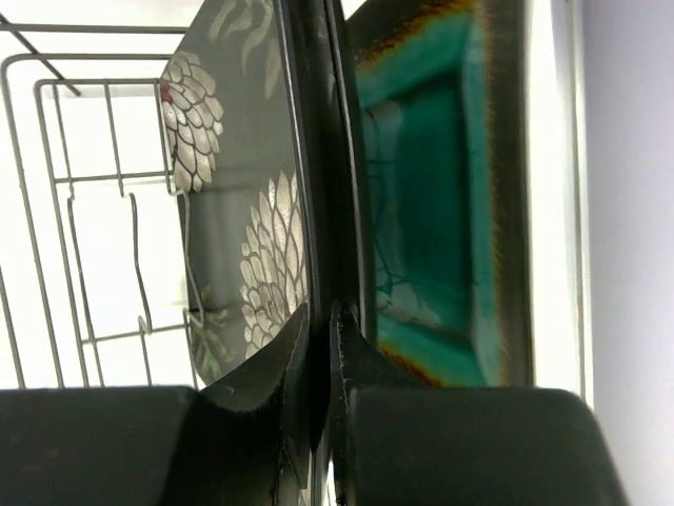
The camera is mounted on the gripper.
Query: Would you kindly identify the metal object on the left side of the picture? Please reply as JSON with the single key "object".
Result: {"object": "wire rack"}
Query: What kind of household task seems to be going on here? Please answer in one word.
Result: Dishes
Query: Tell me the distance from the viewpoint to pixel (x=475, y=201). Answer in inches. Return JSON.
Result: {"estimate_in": 6.5}
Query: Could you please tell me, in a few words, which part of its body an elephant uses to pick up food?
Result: Its trunk
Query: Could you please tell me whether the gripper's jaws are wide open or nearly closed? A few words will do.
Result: Nearly closed
